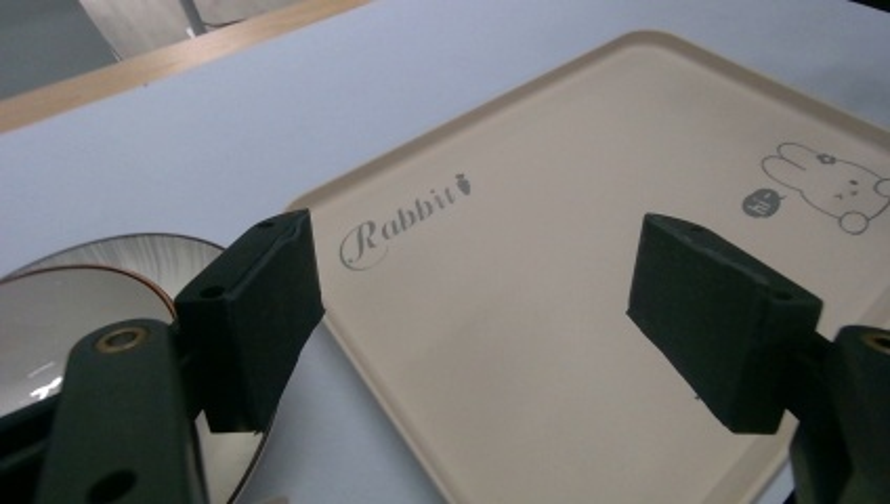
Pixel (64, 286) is 7.0 centimeters above the table.
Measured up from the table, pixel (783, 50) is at 0.0 centimeters.
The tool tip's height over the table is 13.6 centimeters.
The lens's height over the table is 21.9 centimeters.
